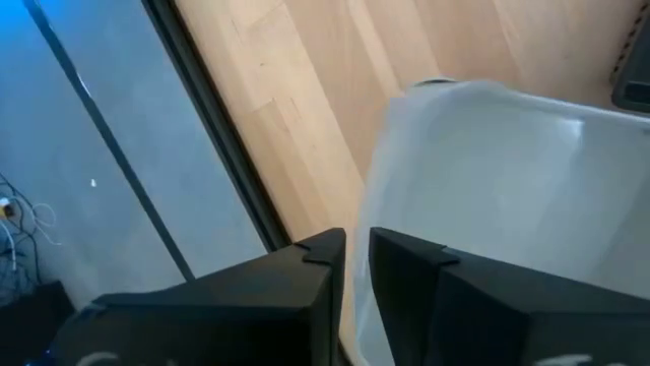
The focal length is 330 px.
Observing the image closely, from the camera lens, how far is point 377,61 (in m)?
0.285

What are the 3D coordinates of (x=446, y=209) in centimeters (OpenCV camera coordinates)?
(10.7, 2.2, 29.7)

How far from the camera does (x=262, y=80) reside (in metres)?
0.329

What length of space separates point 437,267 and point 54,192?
2.146m

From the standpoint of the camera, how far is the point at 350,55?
0.956ft

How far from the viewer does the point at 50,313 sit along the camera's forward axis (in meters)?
1.833

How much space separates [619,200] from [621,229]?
24 millimetres

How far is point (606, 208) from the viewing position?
10.35 inches

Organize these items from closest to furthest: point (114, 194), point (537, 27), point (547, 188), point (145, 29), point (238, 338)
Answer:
point (238, 338) → point (537, 27) → point (547, 188) → point (145, 29) → point (114, 194)

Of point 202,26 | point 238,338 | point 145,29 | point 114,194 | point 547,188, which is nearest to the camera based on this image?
point 238,338

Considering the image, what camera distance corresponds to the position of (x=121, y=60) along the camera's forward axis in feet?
4.184

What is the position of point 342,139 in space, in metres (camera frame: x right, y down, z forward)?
(0.014, -0.044, 0.319)

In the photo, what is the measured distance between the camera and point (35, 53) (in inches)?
55.94

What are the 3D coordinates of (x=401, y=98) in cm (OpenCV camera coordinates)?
(6.4, -7.6, 28.6)

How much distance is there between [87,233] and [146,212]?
0.477 m

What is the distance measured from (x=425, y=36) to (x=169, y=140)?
1267mm

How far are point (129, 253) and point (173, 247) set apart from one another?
0.997ft

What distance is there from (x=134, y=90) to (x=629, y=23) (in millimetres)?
1479

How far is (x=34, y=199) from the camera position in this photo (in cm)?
174.9

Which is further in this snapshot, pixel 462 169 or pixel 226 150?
pixel 226 150

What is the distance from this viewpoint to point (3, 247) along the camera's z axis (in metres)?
1.924

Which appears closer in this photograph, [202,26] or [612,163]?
[612,163]

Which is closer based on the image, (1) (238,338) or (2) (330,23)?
(1) (238,338)
